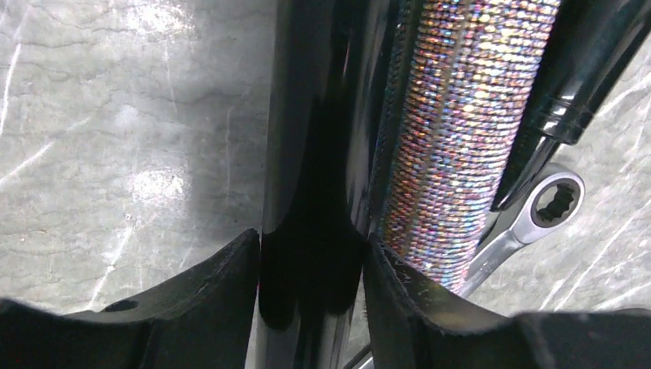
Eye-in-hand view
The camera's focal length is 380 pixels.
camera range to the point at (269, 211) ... 11.9 centimetres
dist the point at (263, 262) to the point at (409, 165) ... 5.9 centimetres
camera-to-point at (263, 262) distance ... 12.9 centimetres
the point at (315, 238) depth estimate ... 11.4 centimetres
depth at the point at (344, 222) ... 11.4 centimetres
